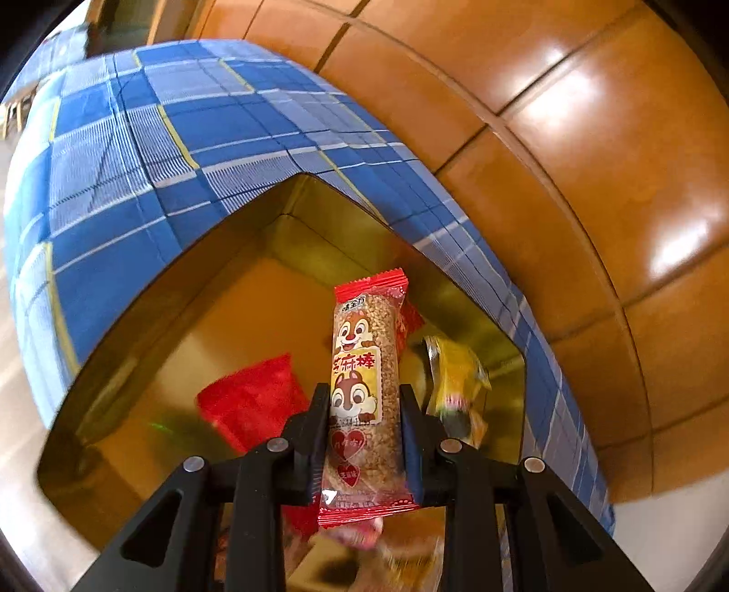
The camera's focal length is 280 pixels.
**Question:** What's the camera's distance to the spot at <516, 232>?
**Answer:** Depth: 41.4 centimeters.

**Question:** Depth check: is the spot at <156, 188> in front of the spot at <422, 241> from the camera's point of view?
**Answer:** Yes

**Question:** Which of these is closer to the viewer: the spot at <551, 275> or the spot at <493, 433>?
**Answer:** The spot at <493, 433> is closer to the camera.

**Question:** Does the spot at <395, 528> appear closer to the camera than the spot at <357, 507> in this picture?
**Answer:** No

